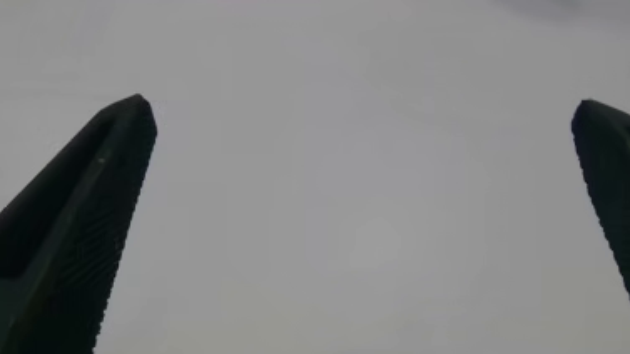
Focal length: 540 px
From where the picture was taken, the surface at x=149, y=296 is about 0.24m away.
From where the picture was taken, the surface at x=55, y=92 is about 0.33m away.
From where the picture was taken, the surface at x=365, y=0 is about 0.43m away.
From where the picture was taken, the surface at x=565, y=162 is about 0.32m away.
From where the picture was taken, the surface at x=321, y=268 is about 0.26m away.
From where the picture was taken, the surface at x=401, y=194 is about 0.29m away.
